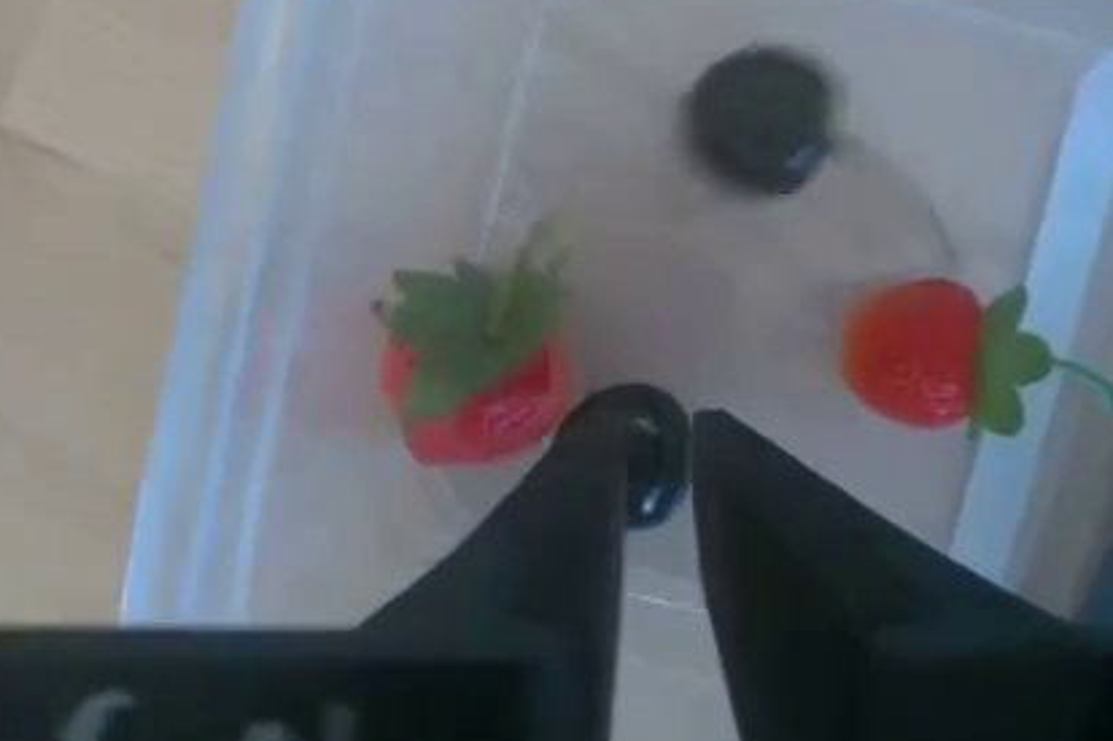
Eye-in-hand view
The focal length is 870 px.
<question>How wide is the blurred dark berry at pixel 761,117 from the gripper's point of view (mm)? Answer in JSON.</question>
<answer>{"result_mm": 27}</answer>
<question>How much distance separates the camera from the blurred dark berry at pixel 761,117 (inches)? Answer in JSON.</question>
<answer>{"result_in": 6.3}</answer>
